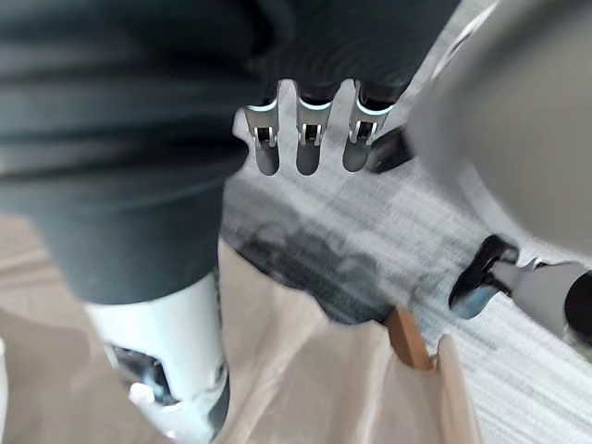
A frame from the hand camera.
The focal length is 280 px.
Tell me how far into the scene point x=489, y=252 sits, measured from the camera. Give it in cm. Roughly 55.9 cm.
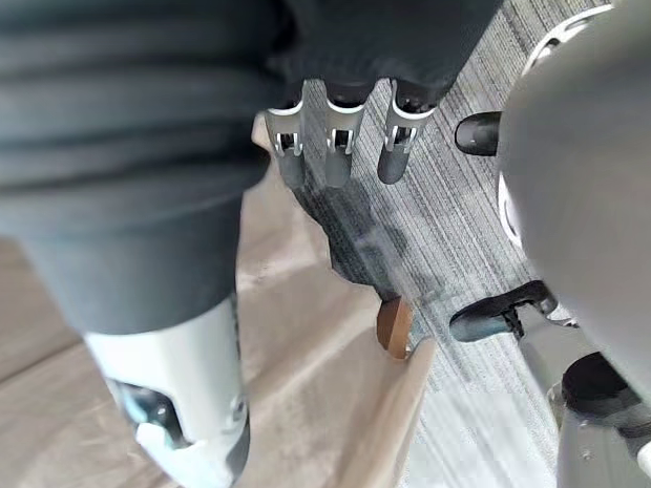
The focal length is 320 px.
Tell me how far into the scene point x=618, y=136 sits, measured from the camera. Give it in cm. Roughly 10.7 cm.
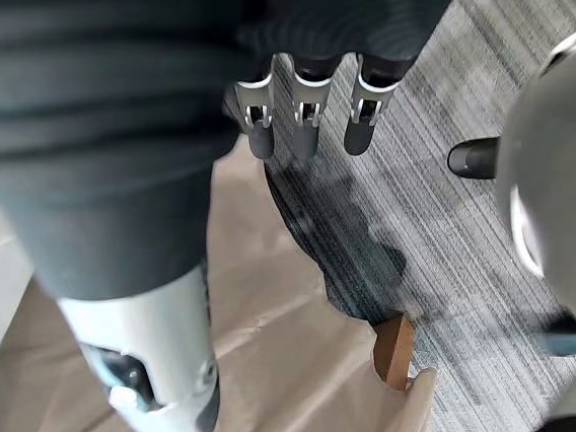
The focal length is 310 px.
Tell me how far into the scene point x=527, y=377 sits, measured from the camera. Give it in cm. Roughly 57.9 cm.
